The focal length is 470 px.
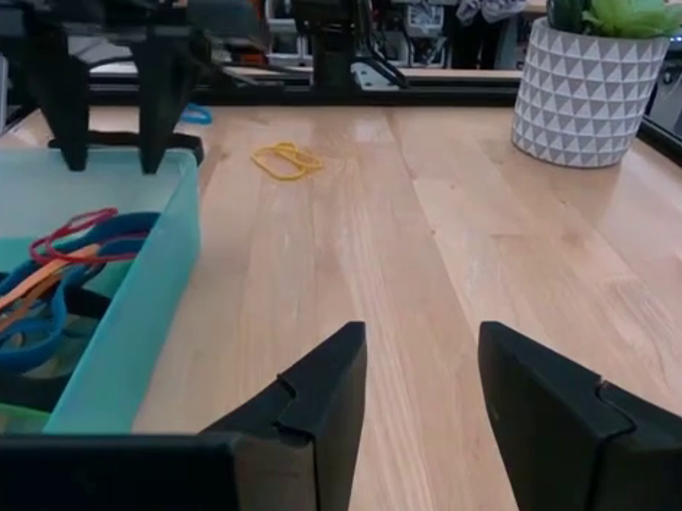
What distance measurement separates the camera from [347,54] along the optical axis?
0.590 metres

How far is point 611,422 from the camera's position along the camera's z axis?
59 mm

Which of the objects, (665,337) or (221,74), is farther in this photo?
(221,74)

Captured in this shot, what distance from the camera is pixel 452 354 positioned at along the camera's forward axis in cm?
26.9

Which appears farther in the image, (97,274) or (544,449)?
(97,274)

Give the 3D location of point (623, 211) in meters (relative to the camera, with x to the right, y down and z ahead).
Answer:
(0.254, -0.040, 0.402)

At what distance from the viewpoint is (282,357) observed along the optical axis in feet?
0.881

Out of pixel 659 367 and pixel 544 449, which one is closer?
pixel 544 449

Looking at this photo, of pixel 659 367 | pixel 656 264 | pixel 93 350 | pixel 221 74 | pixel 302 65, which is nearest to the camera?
pixel 93 350

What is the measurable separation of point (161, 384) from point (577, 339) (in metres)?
0.241

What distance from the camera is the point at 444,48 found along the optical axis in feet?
6.828

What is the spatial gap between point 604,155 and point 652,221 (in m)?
0.101

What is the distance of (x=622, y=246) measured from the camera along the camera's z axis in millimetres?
357

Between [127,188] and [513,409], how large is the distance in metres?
0.335

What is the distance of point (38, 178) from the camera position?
0.345m

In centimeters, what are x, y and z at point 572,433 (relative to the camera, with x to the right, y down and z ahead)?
(3.2, 2.5, 6.3)

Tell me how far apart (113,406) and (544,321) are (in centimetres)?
24.3

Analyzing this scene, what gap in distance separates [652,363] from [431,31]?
6.728 feet

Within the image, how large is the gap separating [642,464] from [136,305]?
0.749 feet

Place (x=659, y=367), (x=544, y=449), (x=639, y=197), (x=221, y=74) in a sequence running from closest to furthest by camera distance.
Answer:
(x=544, y=449) < (x=659, y=367) < (x=639, y=197) < (x=221, y=74)

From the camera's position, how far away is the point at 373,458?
0.714 ft

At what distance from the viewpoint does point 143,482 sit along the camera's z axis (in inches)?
1.45

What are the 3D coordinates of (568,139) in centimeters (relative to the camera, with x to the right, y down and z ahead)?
(22.9, -11.7, 45.5)
